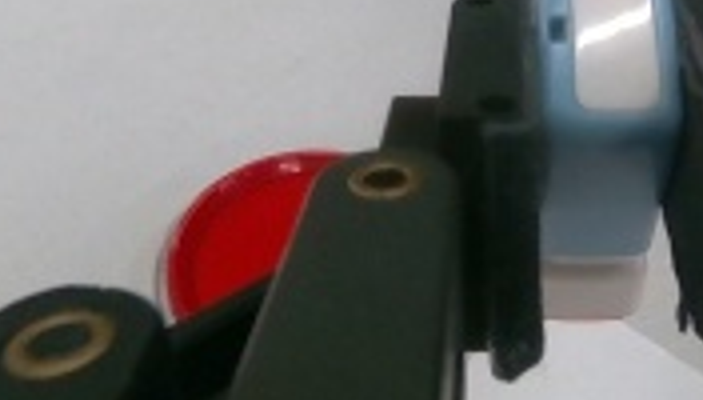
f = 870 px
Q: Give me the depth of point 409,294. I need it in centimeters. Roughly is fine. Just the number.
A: 6
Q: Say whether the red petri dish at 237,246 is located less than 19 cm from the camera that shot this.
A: no
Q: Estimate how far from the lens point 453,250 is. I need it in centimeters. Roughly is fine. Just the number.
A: 7
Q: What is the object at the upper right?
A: It is a boxy blue-and-white object with rounded corners.
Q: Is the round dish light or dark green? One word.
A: Red
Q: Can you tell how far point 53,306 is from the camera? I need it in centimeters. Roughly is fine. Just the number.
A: 7
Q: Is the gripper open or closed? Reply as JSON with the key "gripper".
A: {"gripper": "open"}
